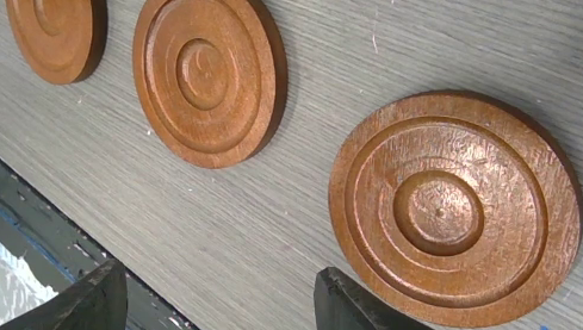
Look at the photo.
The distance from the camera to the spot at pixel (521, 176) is 21 cm.
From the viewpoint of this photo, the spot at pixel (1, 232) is 53 cm away.
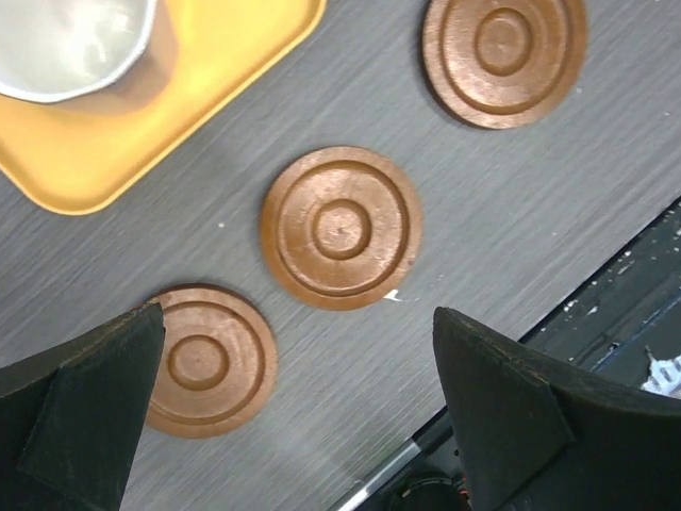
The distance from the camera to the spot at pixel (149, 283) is 30 cm.
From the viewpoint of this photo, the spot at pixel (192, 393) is 31 cm away.
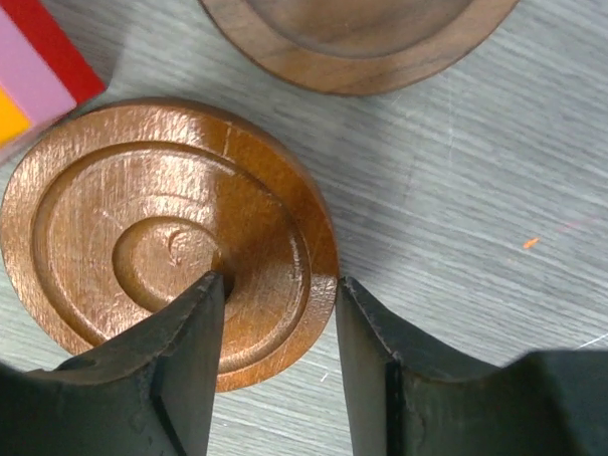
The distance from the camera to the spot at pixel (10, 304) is 16 cm.
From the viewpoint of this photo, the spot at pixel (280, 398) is 18 cm away.
